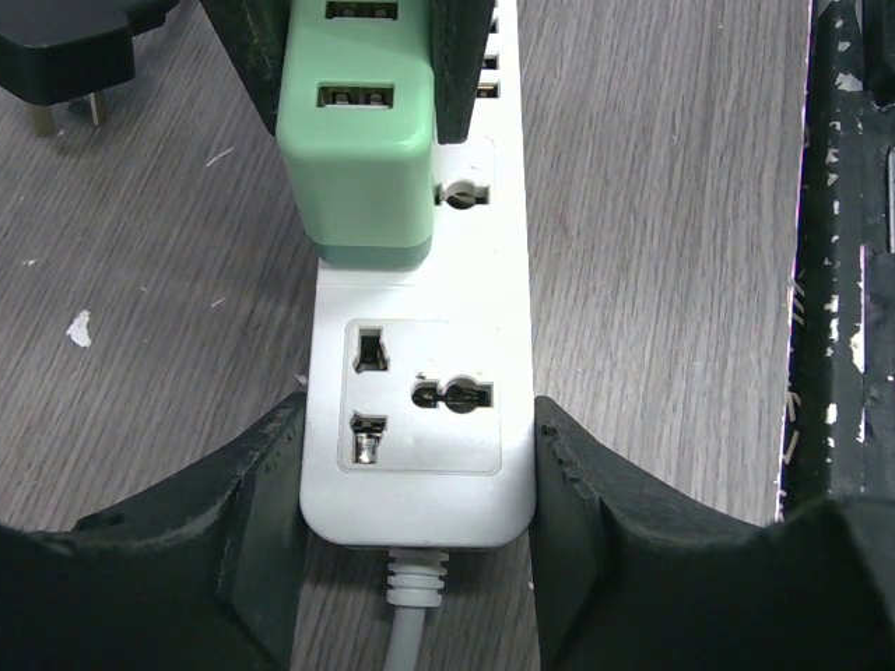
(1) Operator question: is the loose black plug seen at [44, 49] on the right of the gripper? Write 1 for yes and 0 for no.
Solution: 0
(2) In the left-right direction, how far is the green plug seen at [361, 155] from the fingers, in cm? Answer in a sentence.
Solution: In the left-right direction, the green plug seen at [361, 155] is displaced from the claw by 0.8 cm left.
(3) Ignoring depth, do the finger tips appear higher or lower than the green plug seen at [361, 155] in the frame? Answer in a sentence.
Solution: The finger tips are lower in the frame.
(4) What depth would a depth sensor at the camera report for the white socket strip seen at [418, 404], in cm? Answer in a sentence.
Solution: From the viewpoint of this photo, the white socket strip seen at [418, 404] is 12.9 cm away.
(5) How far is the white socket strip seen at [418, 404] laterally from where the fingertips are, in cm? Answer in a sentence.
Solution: The off-center distance of the white socket strip seen at [418, 404] from the gripper centerline is 0.1 cm right.
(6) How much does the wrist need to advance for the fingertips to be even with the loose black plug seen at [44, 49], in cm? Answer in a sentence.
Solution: The forward offset of the loose black plug seen at [44, 49] from the gripper's fingertips along the approach axis is 6.8 cm.
